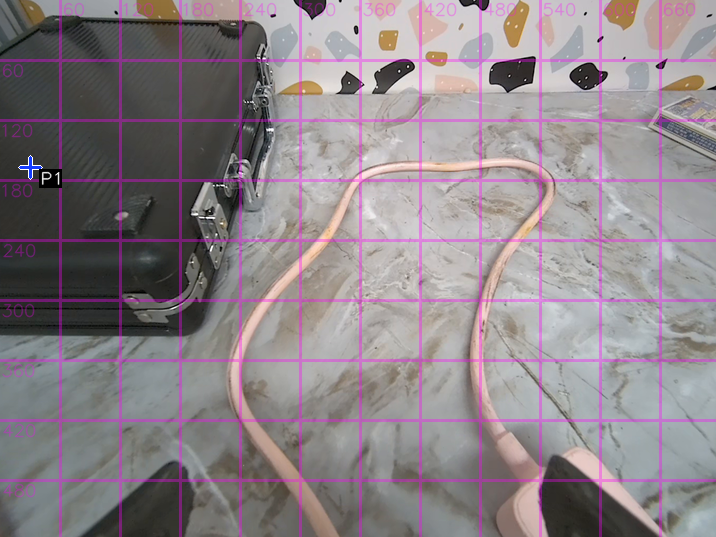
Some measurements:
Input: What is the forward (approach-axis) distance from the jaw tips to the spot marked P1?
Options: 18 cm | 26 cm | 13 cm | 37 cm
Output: 13 cm
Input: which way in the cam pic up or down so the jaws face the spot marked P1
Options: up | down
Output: up
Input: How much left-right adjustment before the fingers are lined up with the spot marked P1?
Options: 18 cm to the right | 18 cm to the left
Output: 18 cm to the left
